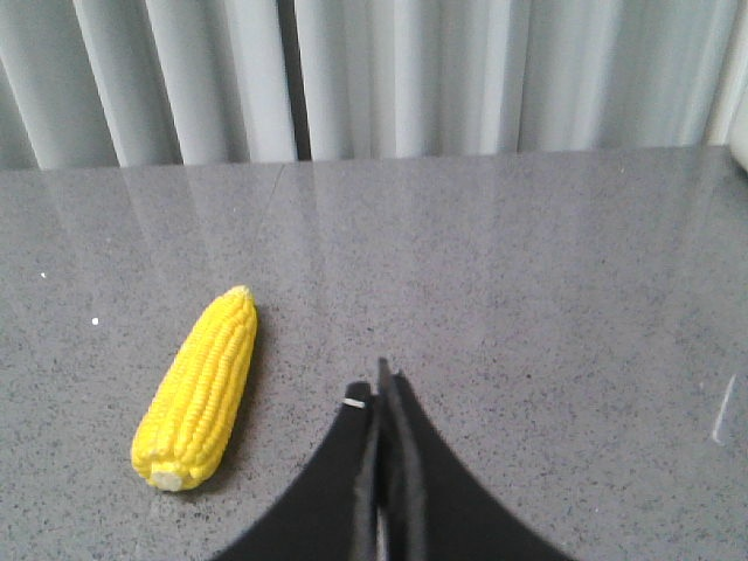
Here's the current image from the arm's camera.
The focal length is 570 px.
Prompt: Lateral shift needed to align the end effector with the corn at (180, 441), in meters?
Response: 0.11 m left.

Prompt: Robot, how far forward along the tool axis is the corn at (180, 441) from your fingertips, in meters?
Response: About 0.17 m.

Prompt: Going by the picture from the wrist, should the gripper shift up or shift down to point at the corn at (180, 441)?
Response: Down.

